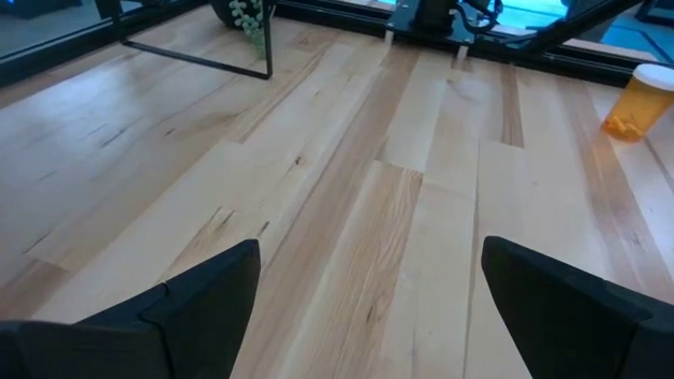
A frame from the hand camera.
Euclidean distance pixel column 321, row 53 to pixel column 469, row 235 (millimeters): 323
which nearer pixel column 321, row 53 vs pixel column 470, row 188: pixel column 470, row 188
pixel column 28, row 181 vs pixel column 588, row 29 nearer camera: pixel column 28, row 181
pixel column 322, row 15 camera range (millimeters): 533
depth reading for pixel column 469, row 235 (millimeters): 246
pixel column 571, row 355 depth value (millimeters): 71
